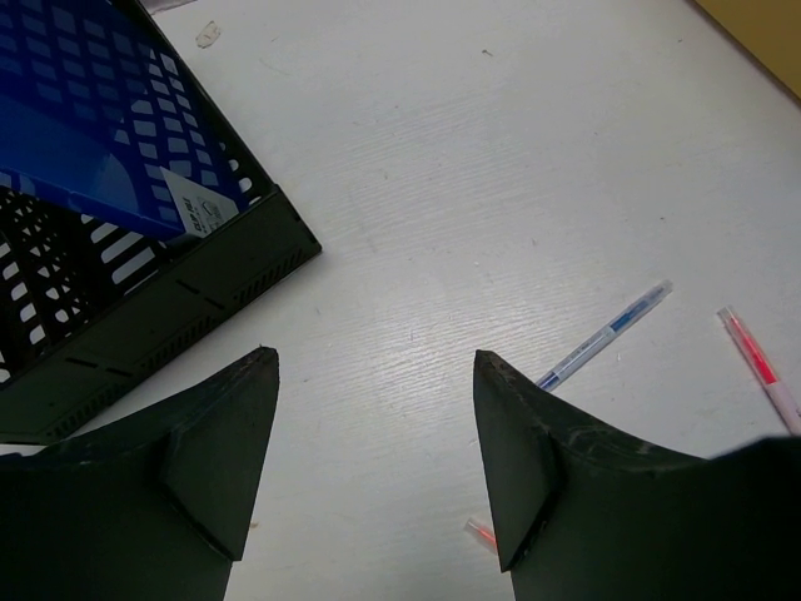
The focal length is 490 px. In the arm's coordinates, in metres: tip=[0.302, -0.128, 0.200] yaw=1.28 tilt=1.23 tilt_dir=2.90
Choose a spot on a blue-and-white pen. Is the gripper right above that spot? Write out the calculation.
Blue-and-white pen: pixel (632, 313)
Spot straight below the gripper: (421, 425)
Gap right in the picture ≈ 0.144 m
Gap up in the picture ≈ 0.072 m
Picture right, in the arm's axes = (cos(yaw), sin(yaw)) = (cos(1.28), sin(1.28)) = (0.287, 0.958)
Picture up, in the arm's axes = (-sin(yaw), cos(yaw)) = (-0.958, 0.287)
Move = gap right × picture right + gap up × picture up = 0.144 × (0.287, 0.958) + 0.072 × (-0.958, 0.287) = (-0.028, 0.159) m
Target = tip + move = (0.302, -0.128) + (-0.028, 0.159) = (0.274, 0.031) m
Distance to move = √((-0.028)² + 0.159²) = 0.161 m
Lined up (within 0.02 m)? 0.161 ≥ 0.02, so no
